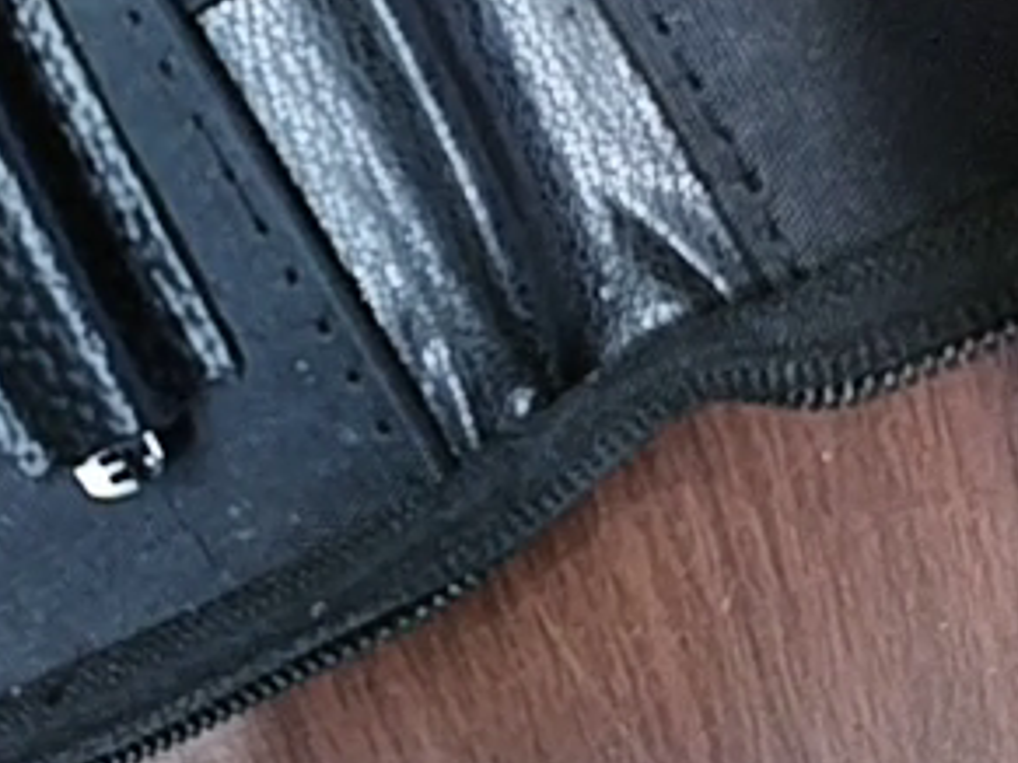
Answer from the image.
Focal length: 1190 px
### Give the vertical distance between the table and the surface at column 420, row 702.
Its height is 0.0 cm.

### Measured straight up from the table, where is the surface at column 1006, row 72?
Its height is 2.5 cm.

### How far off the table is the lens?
The camera is at 10.9 cm.

